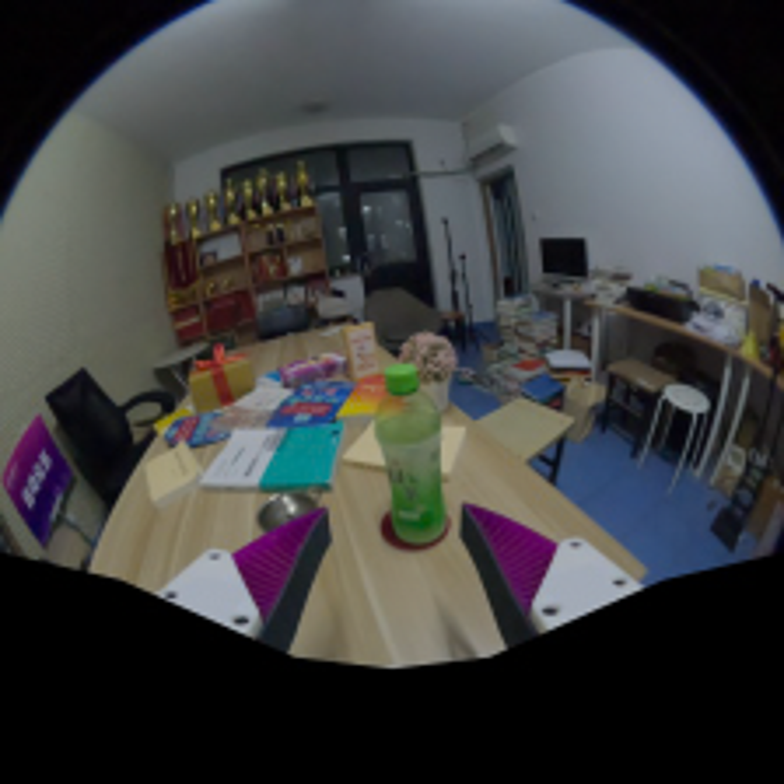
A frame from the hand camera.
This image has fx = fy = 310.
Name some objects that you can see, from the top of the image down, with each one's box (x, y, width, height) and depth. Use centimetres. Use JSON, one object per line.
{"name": "black computer monitor", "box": [539, 238, 49, 42], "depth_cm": 212.4}
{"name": "pink flower bouquet", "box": [399, 332, 59, 53], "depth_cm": 55.5}
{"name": "yellow gift box", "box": [189, 343, 67, 70], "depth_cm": 75.4}
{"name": "beige notepad", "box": [343, 424, 123, 56], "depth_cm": 51.3}
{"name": "teal and white book", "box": [259, 424, 84, 70], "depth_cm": 50.5}
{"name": "beige notepad", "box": [147, 441, 56, 67], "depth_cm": 46.9}
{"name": "metal bowl", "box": [259, 494, 59, 38], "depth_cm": 33.6}

